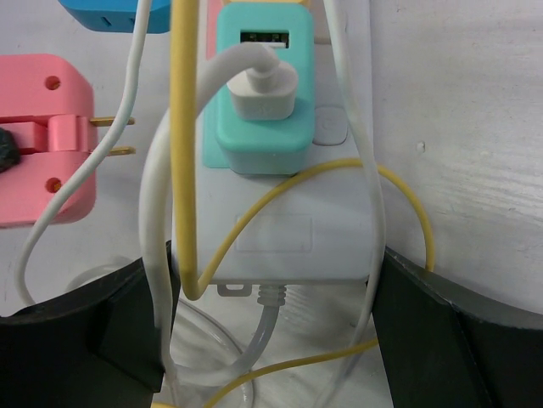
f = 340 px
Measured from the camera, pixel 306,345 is 16.5 cm away.
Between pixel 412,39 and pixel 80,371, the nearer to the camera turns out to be pixel 80,371.
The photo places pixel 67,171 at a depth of 12.8 cm.
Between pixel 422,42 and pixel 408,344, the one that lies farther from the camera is pixel 422,42.
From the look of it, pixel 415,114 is 14.4 cm from the camera.
